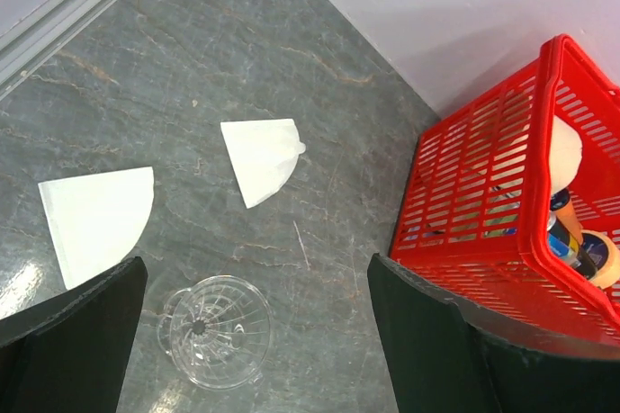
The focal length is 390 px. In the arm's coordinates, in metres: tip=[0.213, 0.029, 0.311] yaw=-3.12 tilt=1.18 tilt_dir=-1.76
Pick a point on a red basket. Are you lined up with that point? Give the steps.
Red basket: at (486, 217)
Where the gripper would land, going straight down: (131, 297)
Gap right in the image ≈ 0.361 m
Gap up in the image ≈ 0.089 m
Image right, in the arm's axes = (cos(yaw), sin(yaw)) = (cos(-3.12), sin(-3.12)) = (-1.000, -0.022)
Image up, in the arm's axes = (-sin(yaw), cos(yaw)) = (0.022, -1.000)
Move = gap right · image right + gap up · image up = 0.361 · (-1.000, -0.022) + 0.089 · (0.022, -1.000) = (-0.359, -0.097) m
New position = tip + move = (0.213, 0.029) + (-0.359, -0.097) = (-0.146, -0.068) m
Distance to move = √((-0.359)² + (-0.097)²) = 0.372 m
Lined up (within 0.02 m)? 0.372 ≥ 0.02, so no
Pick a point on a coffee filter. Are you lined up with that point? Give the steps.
Coffee filter: at (98, 219)
Where the gripper would land, going straight down: (131, 297)
Gap right in the image ≈ -0.040 m
Gap up in the image ≈ 0.081 m
Image right, in the arm's axes = (cos(yaw), sin(yaw)) = (cos(-3.12), sin(-3.12)) = (-1.000, -0.022)
Image up, in the arm's axes = (-sin(yaw), cos(yaw)) = (0.022, -1.000)
Move = gap right · image right + gap up · image up = -0.040 · (-1.000, -0.022) + 0.081 · (0.022, -1.000) = (0.042, -0.080) m
New position = tip + move = (0.213, 0.029) + (0.042, -0.080) = (0.255, -0.051) m
Distance to move = √(0.042² + (-0.080)²) = 0.090 m
Lined up (within 0.02 m)? 0.090 ≥ 0.02, so no
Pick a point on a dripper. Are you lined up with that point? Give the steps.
Dripper: at (219, 332)
Where the gripper would land, going straight down: (131, 297)
Gap right in the image ≈ 0.101 m
Gap up in the image ≈ -0.038 m
Image right, in the arm's axes = (cos(yaw), sin(yaw)) = (cos(-3.12), sin(-3.12)) = (-1.000, -0.022)
Image up, in the arm's axes = (-sin(yaw), cos(yaw)) = (0.022, -1.000)
Move = gap right · image right + gap up · image up = 0.101 · (-1.000, -0.022) + (-0.038) · (0.022, -1.000) = (-0.102, 0.036) m
New position = tip + move = (0.213, 0.029) + (-0.102, 0.036) = (0.111, 0.065) m
Distance to move = √((-0.102)² + 0.036²) = 0.108 m
Lined up (within 0.02 m)? 0.108 ≥ 0.02, so no
